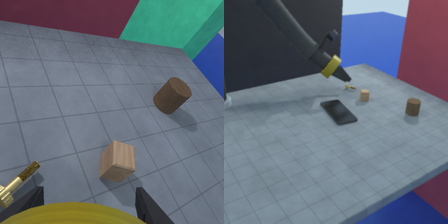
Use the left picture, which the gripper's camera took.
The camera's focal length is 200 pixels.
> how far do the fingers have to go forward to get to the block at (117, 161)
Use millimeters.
approx. 54 millimeters
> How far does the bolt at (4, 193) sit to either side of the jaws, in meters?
left by 0.065 meters
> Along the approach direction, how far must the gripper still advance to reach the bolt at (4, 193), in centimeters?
approx. 1.3 centimeters
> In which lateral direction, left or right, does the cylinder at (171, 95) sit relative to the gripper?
right
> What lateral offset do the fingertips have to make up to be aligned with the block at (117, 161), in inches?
right by 0.8 inches
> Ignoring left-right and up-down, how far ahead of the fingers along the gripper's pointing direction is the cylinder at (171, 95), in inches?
approx. 7.2 inches
